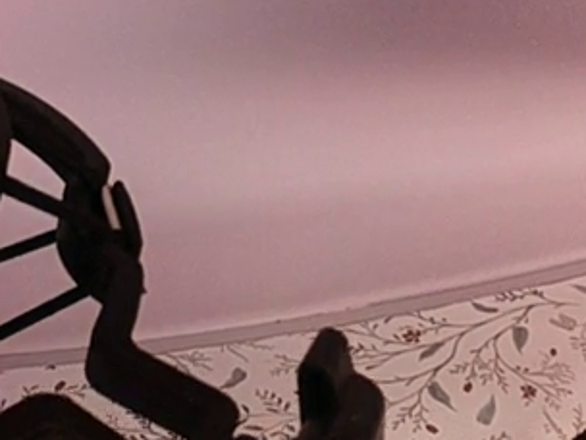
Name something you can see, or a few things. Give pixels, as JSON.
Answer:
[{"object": "mic support", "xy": [27, 439]}]

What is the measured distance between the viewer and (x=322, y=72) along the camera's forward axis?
465 millimetres

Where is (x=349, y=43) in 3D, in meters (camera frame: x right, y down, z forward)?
(0.041, -0.126, 0.458)

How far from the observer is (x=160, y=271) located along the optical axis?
524 mm

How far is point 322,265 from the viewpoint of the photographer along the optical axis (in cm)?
55.7

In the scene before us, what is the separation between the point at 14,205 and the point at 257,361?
227 millimetres

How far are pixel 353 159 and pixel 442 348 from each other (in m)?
0.17

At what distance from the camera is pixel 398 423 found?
0.47 meters

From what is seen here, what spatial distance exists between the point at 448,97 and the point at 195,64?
0.649ft

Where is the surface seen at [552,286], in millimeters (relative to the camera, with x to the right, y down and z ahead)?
(244, 66, 587)

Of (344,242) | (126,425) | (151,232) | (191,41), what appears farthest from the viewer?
(344,242)

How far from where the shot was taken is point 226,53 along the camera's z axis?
0.44 metres

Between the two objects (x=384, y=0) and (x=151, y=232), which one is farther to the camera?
(x=151, y=232)

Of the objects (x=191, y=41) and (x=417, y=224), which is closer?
(x=191, y=41)

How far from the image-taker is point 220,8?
0.42m

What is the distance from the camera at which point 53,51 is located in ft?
1.36

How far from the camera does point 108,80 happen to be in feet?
1.42

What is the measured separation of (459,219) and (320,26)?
220 mm
